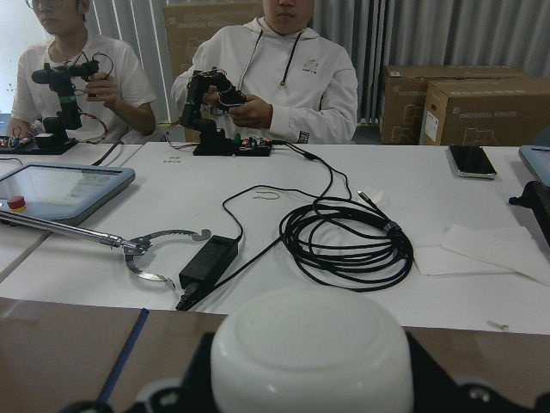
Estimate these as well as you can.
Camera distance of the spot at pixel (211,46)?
53 in

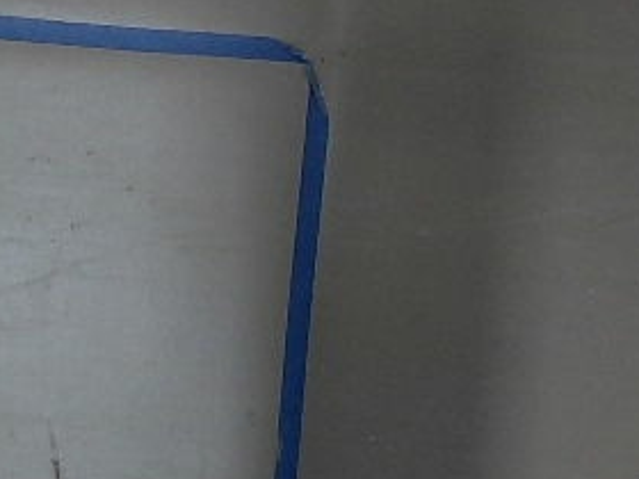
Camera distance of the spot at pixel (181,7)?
17 in

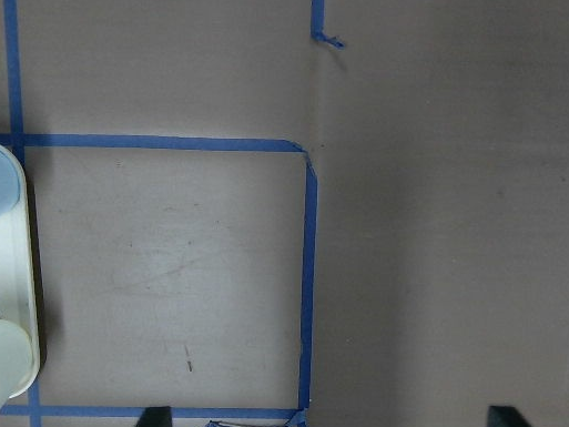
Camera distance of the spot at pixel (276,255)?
17 in

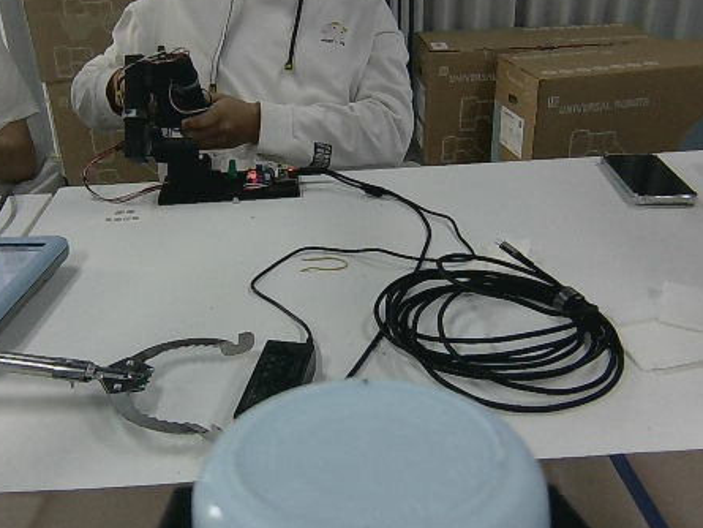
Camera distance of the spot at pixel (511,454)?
5 in

